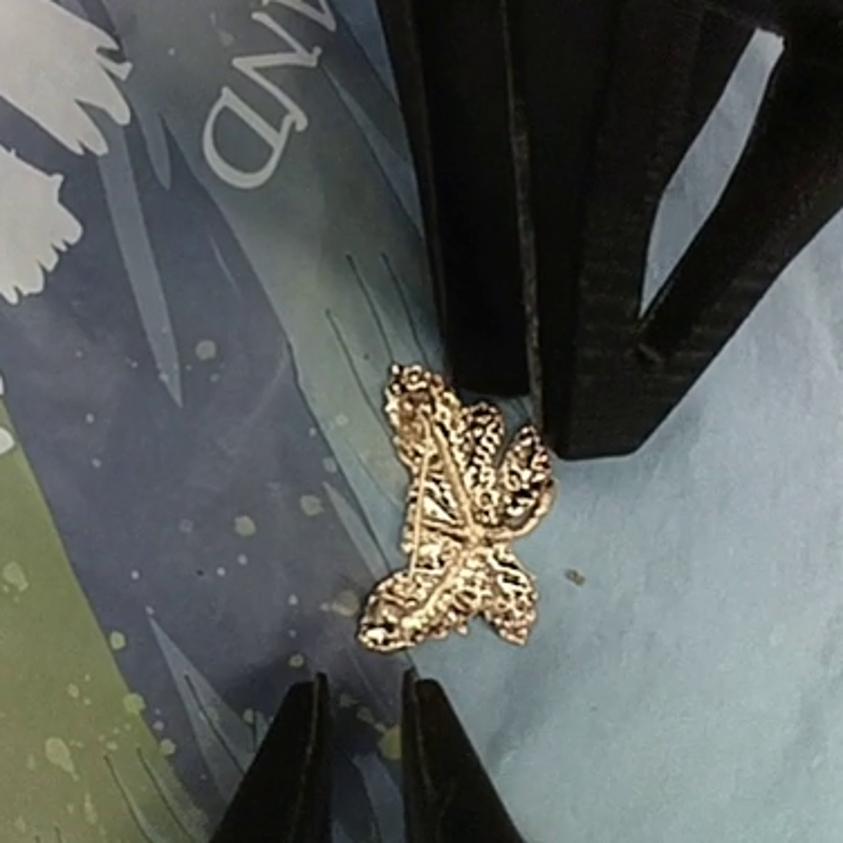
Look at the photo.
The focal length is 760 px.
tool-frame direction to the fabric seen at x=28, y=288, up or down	Up.
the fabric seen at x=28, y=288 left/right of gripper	Left.
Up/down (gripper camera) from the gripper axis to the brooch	Up.
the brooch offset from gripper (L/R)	Right by 1.6 centimetres.
